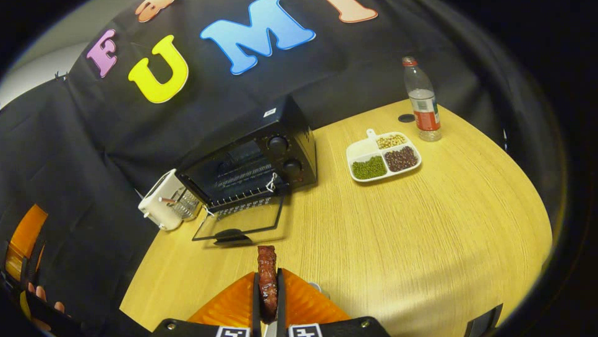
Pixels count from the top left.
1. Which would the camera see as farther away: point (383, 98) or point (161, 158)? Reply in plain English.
Comparing point (161, 158) and point (383, 98), the more distant object is point (161, 158).
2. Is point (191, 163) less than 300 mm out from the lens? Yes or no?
no
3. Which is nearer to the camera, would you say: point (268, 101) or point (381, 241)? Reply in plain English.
In this photo, of point (268, 101) and point (381, 241), the one closer to the camera is point (381, 241).
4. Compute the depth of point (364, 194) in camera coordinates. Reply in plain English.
The distance between the lens and point (364, 194) is 355 mm.
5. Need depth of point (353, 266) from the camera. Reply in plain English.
The camera sees point (353, 266) at a depth of 245 mm.
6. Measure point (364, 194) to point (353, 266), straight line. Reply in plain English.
The distance separating point (364, 194) and point (353, 266) is roughly 154 mm.
